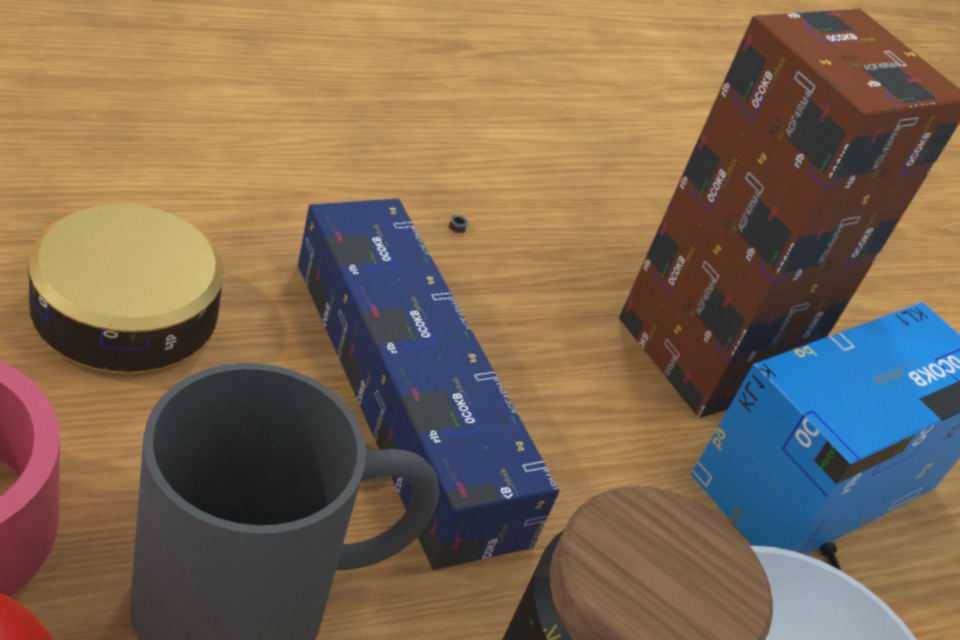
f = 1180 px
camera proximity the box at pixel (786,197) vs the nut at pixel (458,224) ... box
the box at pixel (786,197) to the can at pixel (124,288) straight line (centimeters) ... 29.5
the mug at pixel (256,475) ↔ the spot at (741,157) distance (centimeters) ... 26.1
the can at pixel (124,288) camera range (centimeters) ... 51.8
